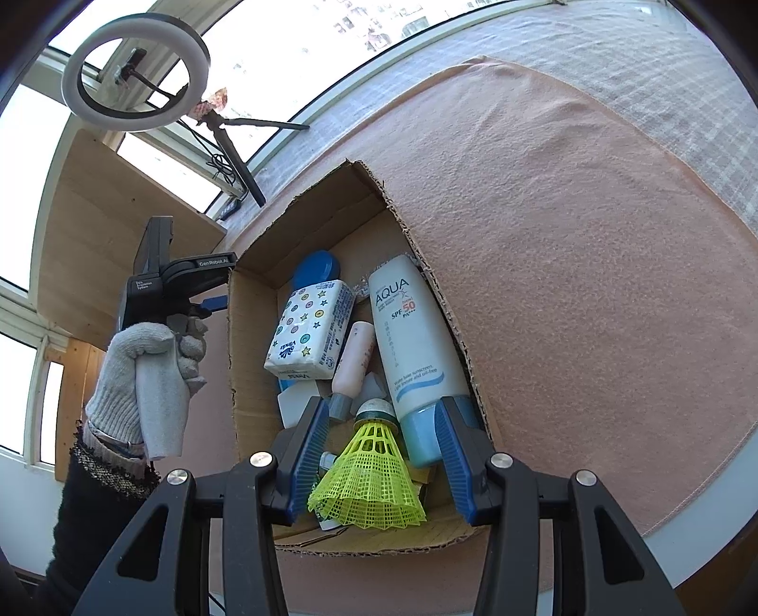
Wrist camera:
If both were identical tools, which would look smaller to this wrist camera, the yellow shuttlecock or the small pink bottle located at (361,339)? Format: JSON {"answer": "the small pink bottle"}
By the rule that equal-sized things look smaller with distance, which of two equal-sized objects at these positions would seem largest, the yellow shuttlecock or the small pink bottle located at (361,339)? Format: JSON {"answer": "the yellow shuttlecock"}
